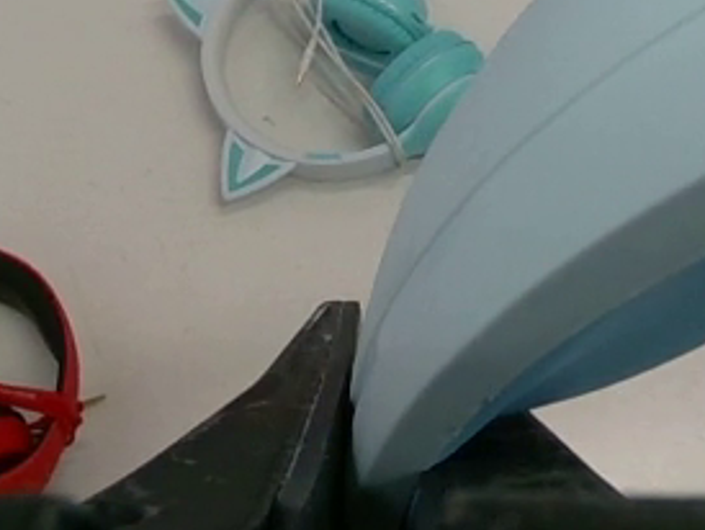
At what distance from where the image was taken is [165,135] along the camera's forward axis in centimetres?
69.8

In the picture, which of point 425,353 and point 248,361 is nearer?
point 425,353

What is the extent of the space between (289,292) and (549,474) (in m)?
0.569

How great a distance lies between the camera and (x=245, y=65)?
0.730m

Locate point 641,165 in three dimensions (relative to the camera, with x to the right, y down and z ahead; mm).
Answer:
(20, -7, 68)

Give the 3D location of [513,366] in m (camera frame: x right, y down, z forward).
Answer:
(0.013, 0.008, 0.080)

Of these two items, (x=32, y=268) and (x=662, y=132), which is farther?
(x=32, y=268)

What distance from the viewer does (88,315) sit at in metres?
0.635

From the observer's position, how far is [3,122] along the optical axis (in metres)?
0.691

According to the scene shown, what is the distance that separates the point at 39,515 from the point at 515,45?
0.064 meters

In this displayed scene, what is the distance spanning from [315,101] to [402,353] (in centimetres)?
64.5

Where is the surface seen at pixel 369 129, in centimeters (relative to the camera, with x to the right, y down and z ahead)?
(1.2, -9.3, 69.2)

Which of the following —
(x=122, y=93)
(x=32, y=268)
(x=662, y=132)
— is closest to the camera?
(x=662, y=132)

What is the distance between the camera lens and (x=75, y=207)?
0.667 m

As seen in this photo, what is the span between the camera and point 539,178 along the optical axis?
76 mm

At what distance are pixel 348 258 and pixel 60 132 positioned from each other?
8.37 inches

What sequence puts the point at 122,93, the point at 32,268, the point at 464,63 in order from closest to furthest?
the point at 32,268, the point at 464,63, the point at 122,93

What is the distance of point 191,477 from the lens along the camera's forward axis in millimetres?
81

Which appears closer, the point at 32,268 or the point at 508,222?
the point at 508,222

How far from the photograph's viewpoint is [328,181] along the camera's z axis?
0.691 m

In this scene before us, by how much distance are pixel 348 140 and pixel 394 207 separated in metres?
0.060

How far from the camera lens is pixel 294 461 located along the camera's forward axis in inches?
3.33

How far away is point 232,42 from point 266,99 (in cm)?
5.3
